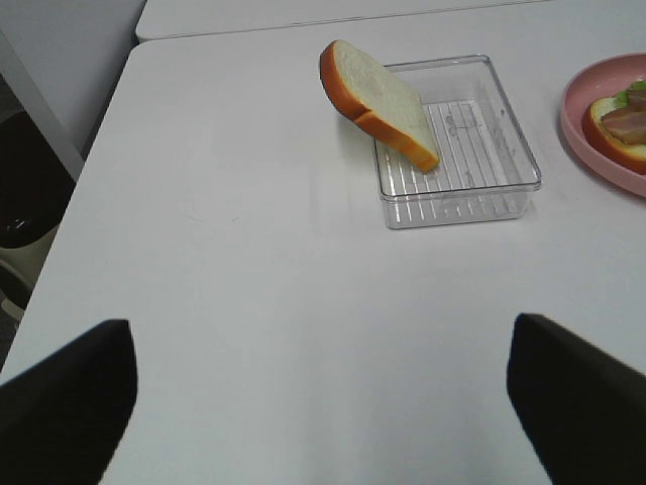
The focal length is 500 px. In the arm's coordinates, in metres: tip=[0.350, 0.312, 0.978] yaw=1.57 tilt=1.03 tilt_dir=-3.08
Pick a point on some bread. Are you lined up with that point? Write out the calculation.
Bread: pixel (364, 91)
Where the gripper would land if lowered vertically: below the picture
Gap right in the picture: about 0.026 m
Gap up in the picture: about 0.313 m
Picture right, in the arm's axes = (cos(yaw), sin(yaw)) = (cos(1.57), sin(1.57)) = (0.001, 1.000)
Picture up, in the arm's axes = (-sin(yaw), cos(yaw)) = (-1.000, 0.001)
Move = gap right * picture right + gap up * picture up = 0.026 * (0.001, 1.000) + 0.313 * (-1.000, 0.001) = (-0.313, 0.026) m
New position = tip + move = (0.350, 0.312) + (-0.313, 0.026) = (0.037, 0.338) m
Length of the move = sqrt((-0.313)^2 + 0.026^2) = 0.314 m
Lined up (within 0.02 m)? 0.314 >= 0.02, so no
